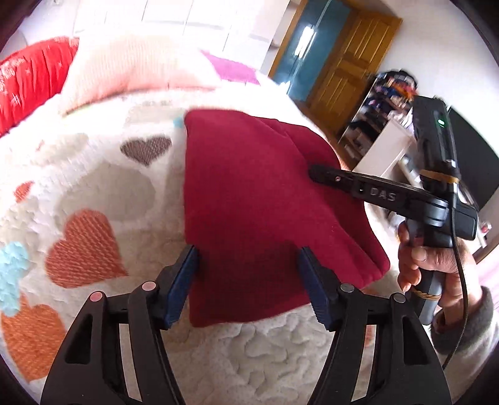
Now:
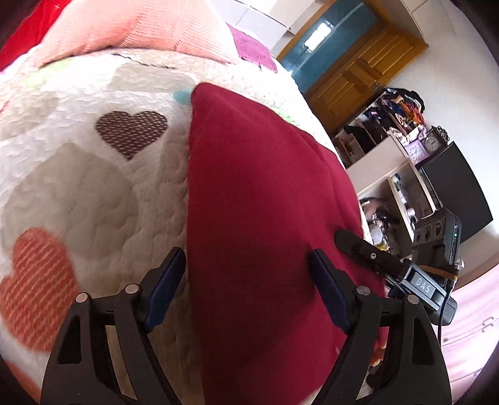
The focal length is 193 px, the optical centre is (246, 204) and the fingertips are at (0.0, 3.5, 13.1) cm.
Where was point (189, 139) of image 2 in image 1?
[186, 152]
